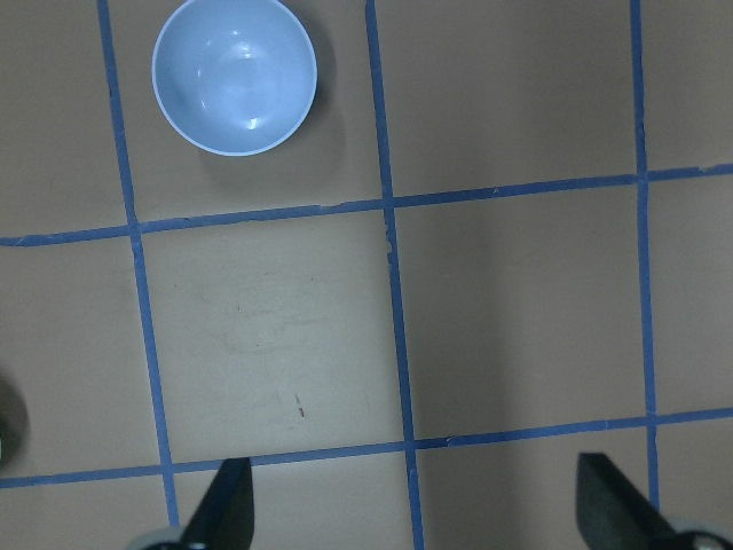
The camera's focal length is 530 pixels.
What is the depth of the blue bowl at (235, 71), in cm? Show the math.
Physical span ≈ 13.5 cm
Edges: (152, 77), (316, 77)
Apparent span = 316 − 152 = 164 px
Distance from the camera = focal length × physical span / apparent span = 530 × 13.5 / 164 = 43.6 cm
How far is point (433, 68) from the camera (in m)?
0.49
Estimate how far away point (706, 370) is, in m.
0.53
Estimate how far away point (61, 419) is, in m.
0.52
